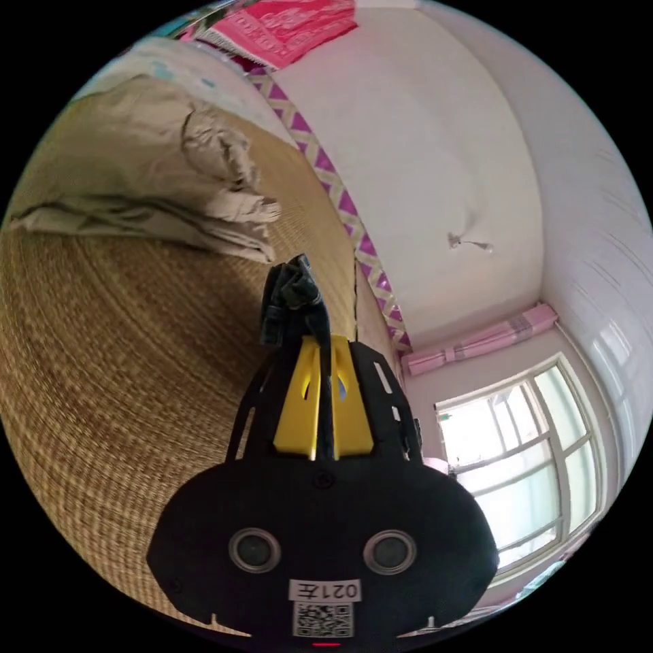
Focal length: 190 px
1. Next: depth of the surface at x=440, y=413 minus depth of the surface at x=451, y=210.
around 464 mm
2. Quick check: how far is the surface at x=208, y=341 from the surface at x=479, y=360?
around 2329 mm
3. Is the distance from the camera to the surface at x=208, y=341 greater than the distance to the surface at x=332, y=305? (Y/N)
N
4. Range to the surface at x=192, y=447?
around 124 mm
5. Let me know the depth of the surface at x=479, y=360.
around 1690 mm
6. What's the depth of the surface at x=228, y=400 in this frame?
around 180 mm
